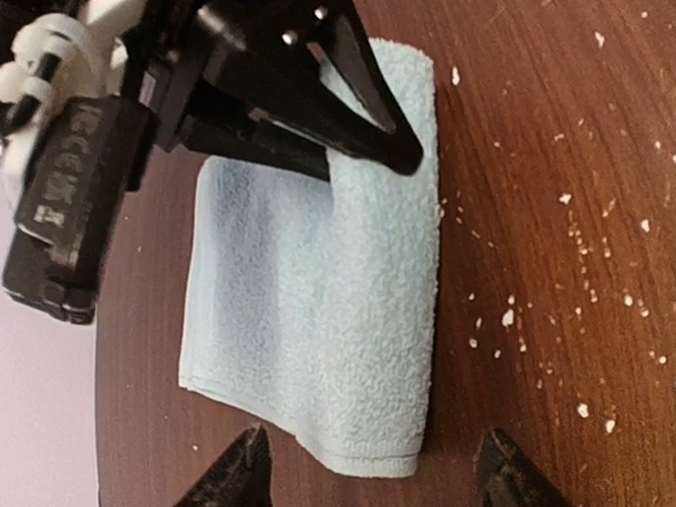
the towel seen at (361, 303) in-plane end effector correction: left 0.004 m; up 0.008 m
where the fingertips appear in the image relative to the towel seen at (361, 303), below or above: below
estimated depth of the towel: 0.136 m
